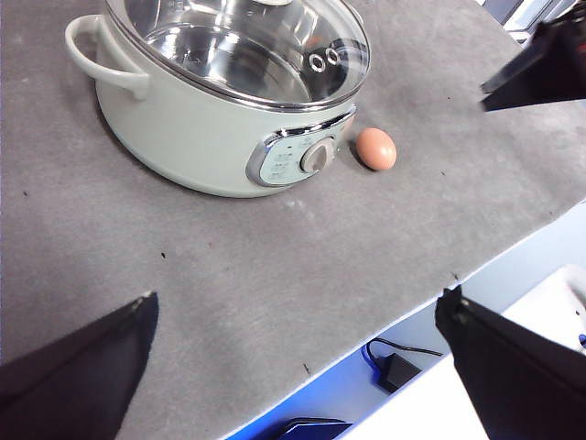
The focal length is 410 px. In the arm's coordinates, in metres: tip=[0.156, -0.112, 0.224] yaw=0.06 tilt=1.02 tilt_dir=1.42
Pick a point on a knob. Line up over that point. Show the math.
Knob: at (318, 156)
Going straight down, the gripper lands at: (199, 428)
Error right in the image ≈ 0.066 m
Error up in the image ≈ 0.217 m
Image right, in the arm's axes = (cos(yaw), sin(yaw)) = (cos(0.06), sin(0.06)) = (0.998, 0.060)
Image up, in the arm's axes = (-sin(yaw), cos(yaw)) = (-0.060, 0.998)
Move = error right × image right + error up × image up = 0.066 × (0.998, 0.060) + 0.217 × (-0.060, 0.998) = (0.053, 0.221) m
New position = tip + move = (0.156, -0.112) + (0.053, 0.221) = (0.209, 0.109) m
Length of the move = √(0.053² + 0.221²) = 0.227 m
Lined up before moving (within 0.02 m)? 0.227 ≥ 0.02, so no
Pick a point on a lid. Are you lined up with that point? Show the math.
Lid: at (286, 55)
Going straight down, the gripper lands at: (199, 428)
Error right in the image ≈ 0.033 m
Error up in the image ≈ 0.362 m
Image right, in the arm's axes = (cos(yaw), sin(yaw)) = (cos(0.06), sin(0.06)) = (0.998, 0.060)
Image up, in the arm's axes = (-sin(yaw), cos(yaw)) = (-0.060, 0.998)
Move = error right × image right + error up × image up = 0.033 × (0.998, 0.060) + 0.362 × (-0.060, 0.998) = (0.011, 0.363) m
New position = tip + move = (0.156, -0.112) + (0.011, 0.363) = (0.167, 0.251) m
Length of the move = √(0.011² + 0.363²) = 0.363 m
Lined up (within 0.02 m)? 0.363 ≥ 0.02, so no
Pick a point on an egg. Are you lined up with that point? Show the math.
Egg: at (375, 146)
Going straight down, the gripper lands at: (199, 428)
Error right in the image ≈ 0.166 m
Error up in the image ≈ 0.320 m
Image right, in the arm's axes = (cos(yaw), sin(yaw)) = (cos(0.06), sin(0.06)) = (0.998, 0.060)
Image up, in the arm's axes = (-sin(yaw), cos(yaw)) = (-0.060, 0.998)
Move = error right × image right + error up × image up = 0.166 × (0.998, 0.060) + 0.320 × (-0.060, 0.998) = (0.146, 0.329) m
New position = tip + move = (0.156, -0.112) + (0.146, 0.329) = (0.302, 0.217) m
Length of the move = √(0.146² + 0.329²) = 0.360 m
Lined up (within 0.02 m)? 0.360 ≥ 0.02, so no
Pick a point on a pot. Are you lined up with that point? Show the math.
Pot: at (229, 93)
Going straight down, the gripper lands at: (199, 428)
Error right in the image ≈ -0.025 m (measured parallel to the ground, though from here the point appears right of the landing spot)
Error up in the image ≈ 0.193 m
Image right, in the arm's axes = (cos(yaw), sin(yaw)) = (cos(0.06), sin(0.06)) = (0.998, 0.060)
Image up, in the arm's axes = (-sin(yaw), cos(yaw)) = (-0.060, 0.998)
Move = error right × image right + error up × image up = -0.025 × (0.998, 0.060) + 0.193 × (-0.060, 0.998) = (-0.037, 0.191) m
New position = tip + move = (0.156, -0.112) + (-0.037, 0.191) = (0.119, 0.079) m
Length of the move = √((-0.037)² + 0.191²) = 0.195 m
Lined up (within 0.02 m)? 0.195 ≥ 0.02, so no
